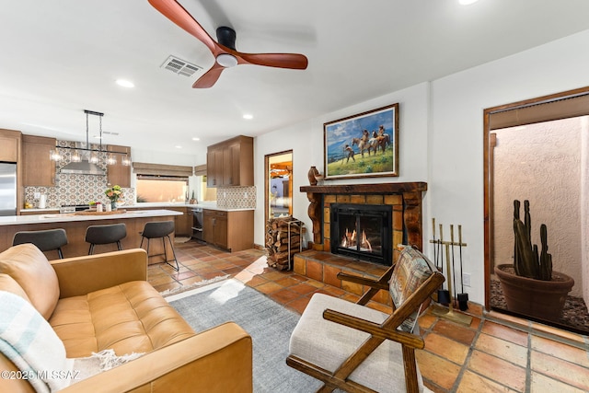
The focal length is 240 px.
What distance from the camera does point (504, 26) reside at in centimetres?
186

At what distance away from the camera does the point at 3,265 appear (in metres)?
1.37

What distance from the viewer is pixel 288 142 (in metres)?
4.54

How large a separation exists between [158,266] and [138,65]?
3020 mm

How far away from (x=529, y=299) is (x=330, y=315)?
253 centimetres

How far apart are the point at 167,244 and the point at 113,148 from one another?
363cm

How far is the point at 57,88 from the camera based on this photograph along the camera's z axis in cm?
289

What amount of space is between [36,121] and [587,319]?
770 cm

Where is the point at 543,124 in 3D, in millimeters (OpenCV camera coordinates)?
(2667, -769, 2605)

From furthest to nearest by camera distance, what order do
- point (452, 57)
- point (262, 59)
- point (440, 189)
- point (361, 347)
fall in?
point (440, 189) > point (452, 57) > point (262, 59) > point (361, 347)

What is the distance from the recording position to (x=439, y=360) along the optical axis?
5.85 ft

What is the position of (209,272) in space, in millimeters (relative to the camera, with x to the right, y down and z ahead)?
(-1296, 1163, 3701)

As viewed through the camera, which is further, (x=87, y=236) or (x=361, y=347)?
(x=87, y=236)

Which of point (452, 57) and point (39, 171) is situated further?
point (39, 171)

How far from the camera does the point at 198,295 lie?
9.43ft

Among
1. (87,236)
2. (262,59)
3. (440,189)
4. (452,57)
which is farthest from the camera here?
(87,236)

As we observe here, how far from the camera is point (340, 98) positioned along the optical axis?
321 centimetres

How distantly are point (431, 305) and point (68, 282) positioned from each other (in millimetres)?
3356

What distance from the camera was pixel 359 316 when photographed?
1561 mm

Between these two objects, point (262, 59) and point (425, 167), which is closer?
point (262, 59)

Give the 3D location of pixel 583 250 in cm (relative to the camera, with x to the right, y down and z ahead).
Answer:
(289, 54, 243)

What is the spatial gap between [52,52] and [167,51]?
1011mm

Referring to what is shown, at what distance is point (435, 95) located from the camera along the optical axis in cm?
273
